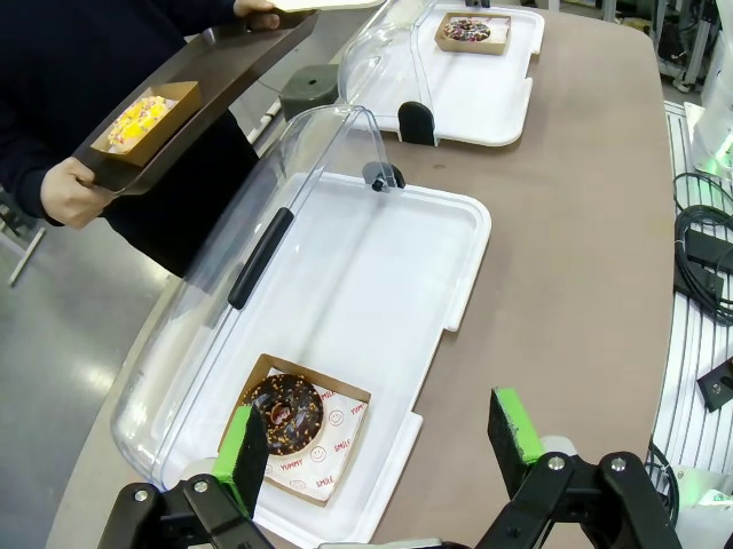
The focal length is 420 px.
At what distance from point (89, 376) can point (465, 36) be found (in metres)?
2.010

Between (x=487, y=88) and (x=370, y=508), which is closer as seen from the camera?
(x=370, y=508)

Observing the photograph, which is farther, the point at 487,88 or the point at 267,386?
the point at 487,88

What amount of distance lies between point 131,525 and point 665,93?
2.550 meters

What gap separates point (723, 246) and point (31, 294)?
10.346ft

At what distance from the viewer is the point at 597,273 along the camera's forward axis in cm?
45.5

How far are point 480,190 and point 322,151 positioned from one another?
25.9cm

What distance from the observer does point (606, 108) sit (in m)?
0.579

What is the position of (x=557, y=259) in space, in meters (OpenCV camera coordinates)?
(0.237, -0.026, 0.477)

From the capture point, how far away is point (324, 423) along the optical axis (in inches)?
17.09

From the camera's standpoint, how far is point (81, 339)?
5.761ft

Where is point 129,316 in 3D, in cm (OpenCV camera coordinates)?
(-111.8, 17.2, 174.9)

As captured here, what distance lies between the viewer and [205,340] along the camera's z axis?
32.6 centimetres

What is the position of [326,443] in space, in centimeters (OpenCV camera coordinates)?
(-4.2, 17.7, 42.5)

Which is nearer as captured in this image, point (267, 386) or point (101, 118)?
point (267, 386)

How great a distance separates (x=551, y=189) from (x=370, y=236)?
0.261 m

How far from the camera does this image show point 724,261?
534 millimetres

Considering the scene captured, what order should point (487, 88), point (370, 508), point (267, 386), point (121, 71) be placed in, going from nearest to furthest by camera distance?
point (370, 508) → point (267, 386) → point (121, 71) → point (487, 88)

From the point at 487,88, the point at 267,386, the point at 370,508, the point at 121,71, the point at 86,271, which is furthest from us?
the point at 86,271

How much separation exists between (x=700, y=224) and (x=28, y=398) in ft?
9.178

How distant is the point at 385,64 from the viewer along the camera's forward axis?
2.373 feet

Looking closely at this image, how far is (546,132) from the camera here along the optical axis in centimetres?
57.7

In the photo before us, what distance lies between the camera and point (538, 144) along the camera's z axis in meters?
0.568
